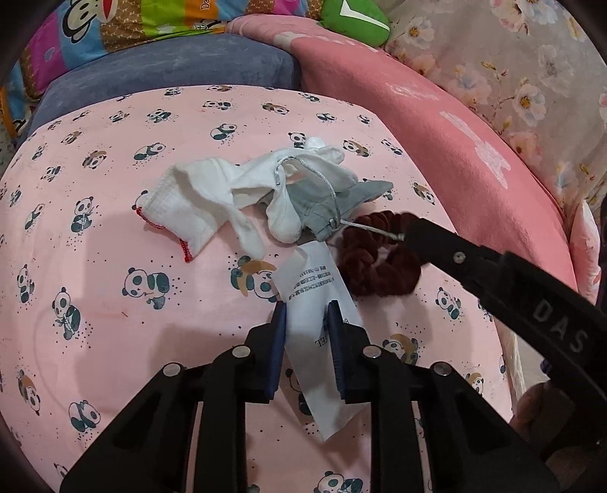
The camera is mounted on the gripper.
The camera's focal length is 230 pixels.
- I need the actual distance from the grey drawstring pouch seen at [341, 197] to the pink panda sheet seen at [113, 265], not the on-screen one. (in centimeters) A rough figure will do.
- 17 centimeters
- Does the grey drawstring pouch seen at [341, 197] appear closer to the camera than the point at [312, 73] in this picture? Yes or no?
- yes
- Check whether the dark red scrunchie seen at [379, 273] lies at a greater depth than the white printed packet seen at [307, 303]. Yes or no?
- yes
